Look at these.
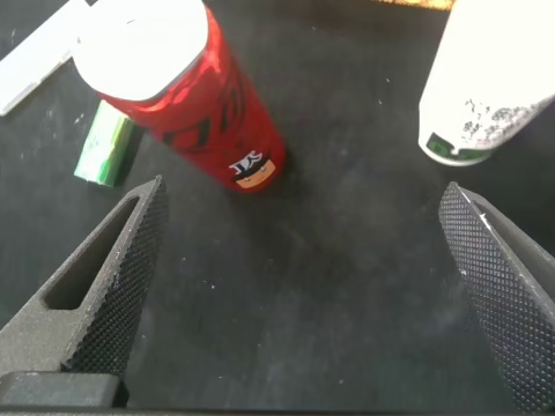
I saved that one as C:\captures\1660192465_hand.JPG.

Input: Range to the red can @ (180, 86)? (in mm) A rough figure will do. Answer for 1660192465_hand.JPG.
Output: The z-distance from the camera to the red can @ (180, 86) is 136 mm.
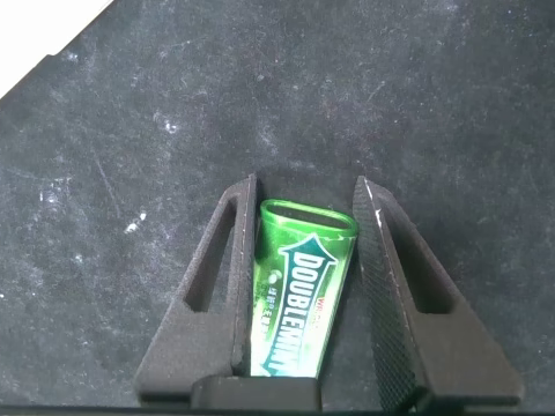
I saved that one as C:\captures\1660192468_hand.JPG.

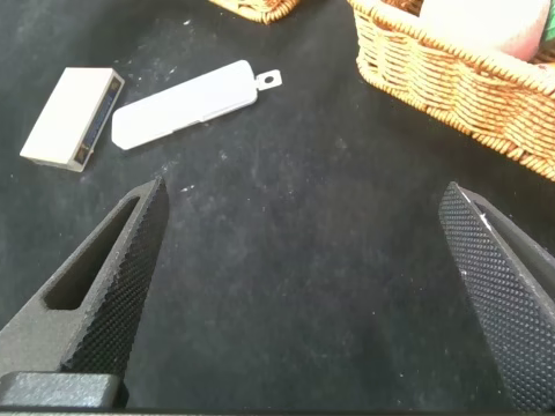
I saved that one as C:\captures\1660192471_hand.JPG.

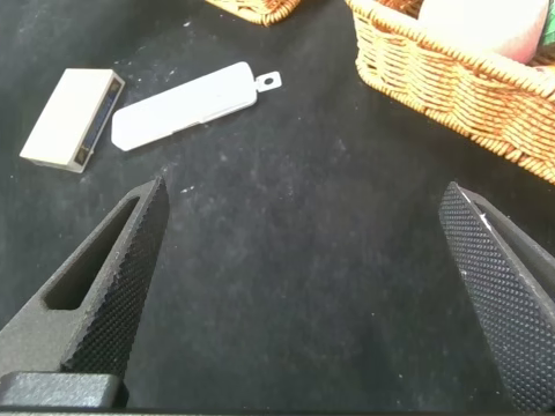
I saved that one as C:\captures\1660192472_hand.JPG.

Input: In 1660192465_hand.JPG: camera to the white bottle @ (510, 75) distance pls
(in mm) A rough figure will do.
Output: The depth of the white bottle @ (510, 75) is 151 mm.
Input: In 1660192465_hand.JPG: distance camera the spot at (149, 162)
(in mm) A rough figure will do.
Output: The camera is separated from the spot at (149, 162) by 292 mm.
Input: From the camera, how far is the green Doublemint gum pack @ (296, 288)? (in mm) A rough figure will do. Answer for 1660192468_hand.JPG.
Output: The estimated depth of the green Doublemint gum pack @ (296, 288) from the camera is 111 mm.
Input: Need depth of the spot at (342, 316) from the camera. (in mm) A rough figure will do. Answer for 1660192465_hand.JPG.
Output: Seen from the camera, the spot at (342, 316) lies at a depth of 237 mm.
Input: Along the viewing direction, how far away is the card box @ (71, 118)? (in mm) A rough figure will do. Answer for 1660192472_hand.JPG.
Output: Along the camera's viewing axis, the card box @ (71, 118) is 331 mm out.
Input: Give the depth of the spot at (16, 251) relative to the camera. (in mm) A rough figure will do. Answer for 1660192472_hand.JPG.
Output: The distance from the camera to the spot at (16, 251) comes out to 311 mm.
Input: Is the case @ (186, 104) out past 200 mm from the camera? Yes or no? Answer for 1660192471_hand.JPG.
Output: Yes
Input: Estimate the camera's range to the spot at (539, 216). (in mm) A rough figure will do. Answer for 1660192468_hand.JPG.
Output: The camera is separated from the spot at (539, 216) by 111 mm.
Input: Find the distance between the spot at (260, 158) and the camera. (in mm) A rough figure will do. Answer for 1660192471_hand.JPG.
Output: The camera depth at the spot at (260, 158) is 270 mm.
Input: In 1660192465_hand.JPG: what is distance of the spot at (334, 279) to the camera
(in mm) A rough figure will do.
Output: The estimated depth of the spot at (334, 279) from the camera is 243 mm.
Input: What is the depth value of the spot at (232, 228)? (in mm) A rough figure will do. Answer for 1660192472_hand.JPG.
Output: In camera coordinates, the spot at (232, 228) has a depth of 256 mm.
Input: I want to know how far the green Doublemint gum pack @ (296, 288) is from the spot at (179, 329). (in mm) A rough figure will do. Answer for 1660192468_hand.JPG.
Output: The green Doublemint gum pack @ (296, 288) and the spot at (179, 329) sit about 46 mm from each other.
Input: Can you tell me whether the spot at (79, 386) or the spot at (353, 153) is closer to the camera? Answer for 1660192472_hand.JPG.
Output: When the spot at (79, 386) and the spot at (353, 153) are compared by distance to the camera, the closer is the spot at (79, 386).
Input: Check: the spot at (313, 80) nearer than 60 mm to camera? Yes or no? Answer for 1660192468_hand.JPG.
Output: No
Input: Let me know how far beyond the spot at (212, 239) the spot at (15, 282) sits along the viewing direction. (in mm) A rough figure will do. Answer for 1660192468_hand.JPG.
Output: Behind the spot at (212, 239), at a greater camera distance, sits the spot at (15, 282), by 33 mm.
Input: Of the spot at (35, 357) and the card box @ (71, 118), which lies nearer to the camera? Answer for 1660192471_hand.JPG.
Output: Between the spot at (35, 357) and the card box @ (71, 118), the lens is nearest to the spot at (35, 357).
